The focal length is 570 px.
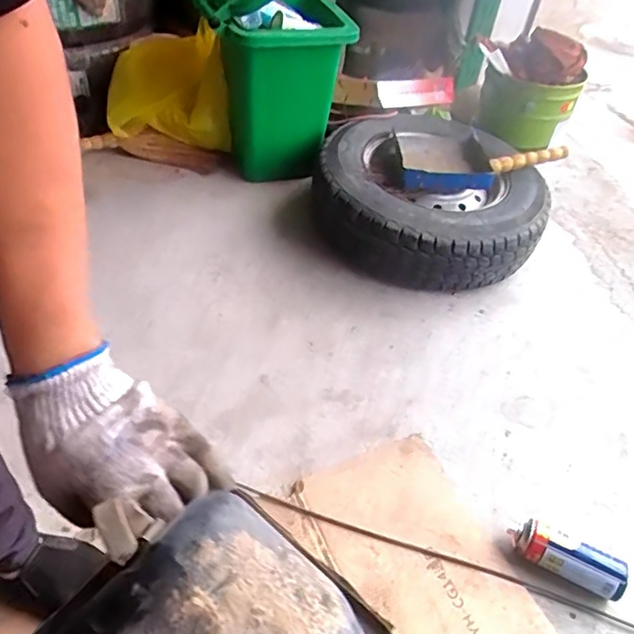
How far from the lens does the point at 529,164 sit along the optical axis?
1.53 metres

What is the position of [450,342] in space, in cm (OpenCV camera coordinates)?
(30.4, 5.8, 128.8)

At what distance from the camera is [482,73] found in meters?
1.80

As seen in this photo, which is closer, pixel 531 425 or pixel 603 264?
pixel 531 425

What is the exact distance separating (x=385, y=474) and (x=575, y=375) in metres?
0.54

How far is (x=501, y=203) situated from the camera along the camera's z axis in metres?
1.39

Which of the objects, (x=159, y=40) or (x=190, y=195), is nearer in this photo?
(x=190, y=195)

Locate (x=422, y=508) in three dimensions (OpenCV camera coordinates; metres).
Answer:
(0.184, 0.335, 0.989)

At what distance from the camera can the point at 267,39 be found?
139.1cm

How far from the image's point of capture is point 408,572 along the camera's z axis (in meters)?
0.91

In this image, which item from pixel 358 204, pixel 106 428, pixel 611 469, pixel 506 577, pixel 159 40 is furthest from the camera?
pixel 159 40

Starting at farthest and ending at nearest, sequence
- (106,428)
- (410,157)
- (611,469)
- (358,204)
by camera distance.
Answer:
(410,157) > (358,204) > (611,469) > (106,428)

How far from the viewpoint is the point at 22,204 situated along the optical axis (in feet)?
1.15

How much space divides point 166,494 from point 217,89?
144.5 cm

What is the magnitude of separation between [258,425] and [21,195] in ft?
2.55

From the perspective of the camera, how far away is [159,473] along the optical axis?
39.1 cm

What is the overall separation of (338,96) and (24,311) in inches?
63.30

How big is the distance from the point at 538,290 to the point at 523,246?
159mm

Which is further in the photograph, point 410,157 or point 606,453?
point 410,157

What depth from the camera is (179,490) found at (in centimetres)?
39.8

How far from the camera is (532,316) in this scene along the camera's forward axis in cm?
138.2

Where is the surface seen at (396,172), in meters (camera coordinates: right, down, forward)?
(0.196, -0.357, 1.393)

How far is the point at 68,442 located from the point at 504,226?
119.6 cm
